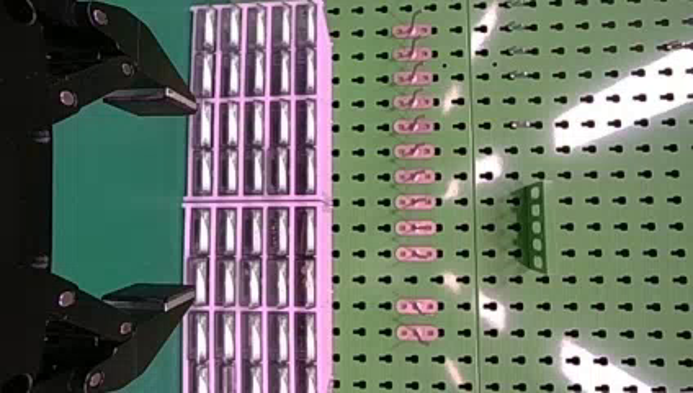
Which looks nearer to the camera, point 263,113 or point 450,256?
point 263,113

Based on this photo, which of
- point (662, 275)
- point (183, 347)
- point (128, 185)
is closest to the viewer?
point (128, 185)

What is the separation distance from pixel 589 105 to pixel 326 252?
58.1 centimetres

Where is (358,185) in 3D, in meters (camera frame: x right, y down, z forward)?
(0.021, -0.027, 0.698)

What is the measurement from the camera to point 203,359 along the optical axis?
534 millimetres

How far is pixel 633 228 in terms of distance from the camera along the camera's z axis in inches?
25.85

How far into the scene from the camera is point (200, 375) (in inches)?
20.95

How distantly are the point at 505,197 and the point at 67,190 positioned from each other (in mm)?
670

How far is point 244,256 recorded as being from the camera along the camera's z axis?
1.796 feet

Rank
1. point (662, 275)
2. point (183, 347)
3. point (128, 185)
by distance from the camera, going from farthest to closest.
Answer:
point (662, 275) → point (183, 347) → point (128, 185)

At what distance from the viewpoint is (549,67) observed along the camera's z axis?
2.266 feet

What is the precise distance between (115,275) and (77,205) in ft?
0.32

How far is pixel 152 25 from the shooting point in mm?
488

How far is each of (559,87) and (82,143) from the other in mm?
782

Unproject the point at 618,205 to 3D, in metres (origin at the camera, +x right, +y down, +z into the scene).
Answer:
(0.512, 0.011, 0.661)

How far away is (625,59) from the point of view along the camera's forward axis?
2.238ft

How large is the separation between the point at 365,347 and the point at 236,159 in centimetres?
42.0

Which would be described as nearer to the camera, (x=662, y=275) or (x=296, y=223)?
(x=296, y=223)

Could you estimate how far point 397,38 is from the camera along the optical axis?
0.71 m

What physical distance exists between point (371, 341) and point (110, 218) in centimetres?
48.5

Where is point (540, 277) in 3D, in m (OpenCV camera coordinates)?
(0.362, 0.147, 0.662)

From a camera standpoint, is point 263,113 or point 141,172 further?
point 263,113

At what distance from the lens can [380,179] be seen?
0.70m
